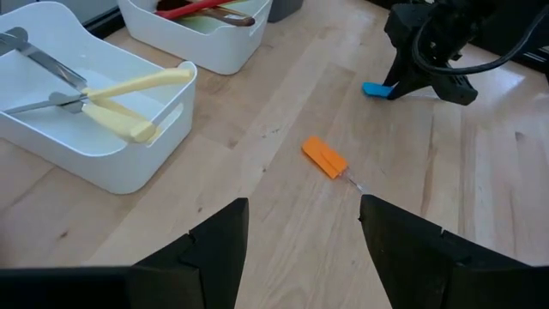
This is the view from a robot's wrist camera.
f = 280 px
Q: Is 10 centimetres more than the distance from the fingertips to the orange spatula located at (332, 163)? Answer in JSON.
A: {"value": false}
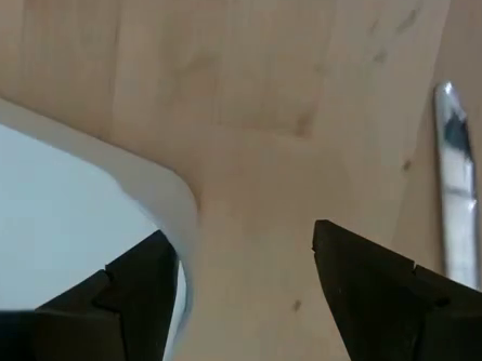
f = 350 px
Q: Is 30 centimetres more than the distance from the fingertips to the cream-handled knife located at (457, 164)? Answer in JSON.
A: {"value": true}
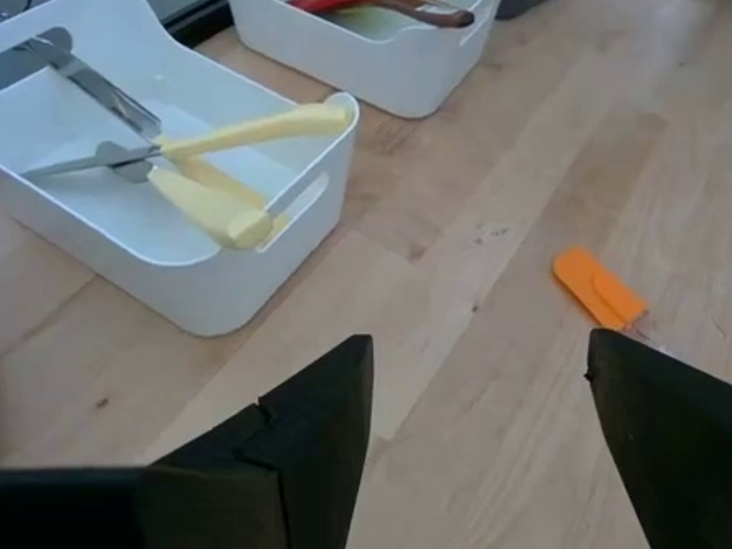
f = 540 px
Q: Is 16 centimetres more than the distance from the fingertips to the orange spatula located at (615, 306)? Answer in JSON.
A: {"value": false}
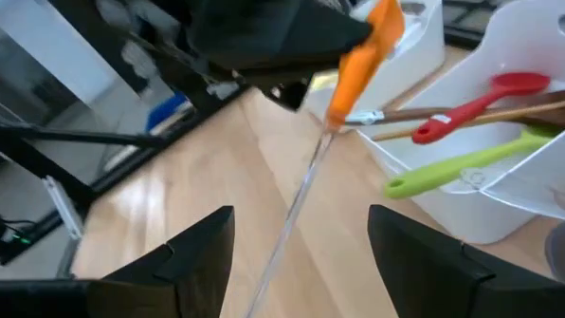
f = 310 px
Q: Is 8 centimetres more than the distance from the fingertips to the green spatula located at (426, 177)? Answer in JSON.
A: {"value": false}
